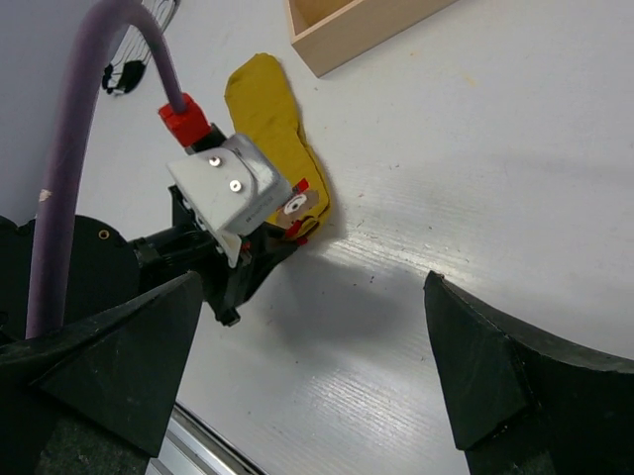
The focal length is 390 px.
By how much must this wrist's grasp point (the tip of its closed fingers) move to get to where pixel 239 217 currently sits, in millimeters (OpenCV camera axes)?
(-39, -28, 51)

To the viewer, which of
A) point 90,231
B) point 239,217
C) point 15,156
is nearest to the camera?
point 90,231

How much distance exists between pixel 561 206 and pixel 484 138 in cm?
8.1

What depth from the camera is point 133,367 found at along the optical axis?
0.324 ft

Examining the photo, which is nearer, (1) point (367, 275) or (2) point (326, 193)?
(1) point (367, 275)

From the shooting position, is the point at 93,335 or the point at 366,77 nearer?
the point at 93,335

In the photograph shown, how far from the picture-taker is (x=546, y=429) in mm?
66

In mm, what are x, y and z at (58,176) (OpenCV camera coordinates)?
(-65, -14, 94)

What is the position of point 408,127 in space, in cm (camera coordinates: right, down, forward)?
(7.6, -9.9, 35.3)

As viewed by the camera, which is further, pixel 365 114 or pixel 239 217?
pixel 365 114

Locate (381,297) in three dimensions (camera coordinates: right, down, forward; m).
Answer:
(0.046, 0.050, 0.317)

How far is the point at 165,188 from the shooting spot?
0.51m

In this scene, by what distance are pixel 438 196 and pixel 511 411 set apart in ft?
0.84

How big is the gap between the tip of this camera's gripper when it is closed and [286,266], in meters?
0.23

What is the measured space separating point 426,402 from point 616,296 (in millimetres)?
141

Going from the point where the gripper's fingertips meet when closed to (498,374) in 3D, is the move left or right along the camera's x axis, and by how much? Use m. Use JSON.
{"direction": "right", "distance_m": 0.043}

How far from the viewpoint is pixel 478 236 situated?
29.4 centimetres

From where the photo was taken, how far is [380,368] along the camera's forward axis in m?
0.30

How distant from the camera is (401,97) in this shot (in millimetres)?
367

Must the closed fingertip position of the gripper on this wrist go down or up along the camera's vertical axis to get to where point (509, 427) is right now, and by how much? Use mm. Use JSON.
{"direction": "down", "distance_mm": 21}

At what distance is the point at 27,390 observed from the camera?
6.4cm

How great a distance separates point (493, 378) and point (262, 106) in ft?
1.38

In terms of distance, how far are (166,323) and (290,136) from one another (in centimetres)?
31.6

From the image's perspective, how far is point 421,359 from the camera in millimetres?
287

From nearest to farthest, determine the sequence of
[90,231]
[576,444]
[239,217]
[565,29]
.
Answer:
[576,444] < [90,231] < [239,217] < [565,29]

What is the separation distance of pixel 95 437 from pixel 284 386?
0.27m

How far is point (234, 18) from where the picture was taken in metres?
0.55
